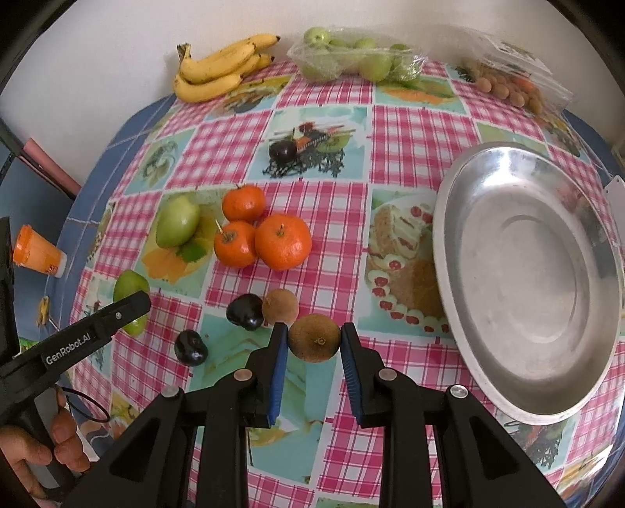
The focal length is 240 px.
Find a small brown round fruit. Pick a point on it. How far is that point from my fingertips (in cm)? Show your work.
Where the fingertips would meet: pixel (313, 334), depth ≈ 12.9 cm
Small brown round fruit: pixel (313, 335), depth ≈ 10.6 cm
Ahead = object depth − fingertip depth = 10.6 − 12.9 = -2.3 cm
Right of the fingertips ≈ 0.0 cm
Down from the fingertips ≈ -0.6 cm
Distance = √(ahead² + right² + down²) = √((-2.3)² + 0.0² + (-0.6)²) = 2.4 cm
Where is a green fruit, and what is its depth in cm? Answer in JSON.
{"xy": [179, 217], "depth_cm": 18.6}
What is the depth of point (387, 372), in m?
0.076
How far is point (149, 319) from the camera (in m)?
0.192
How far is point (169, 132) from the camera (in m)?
0.305
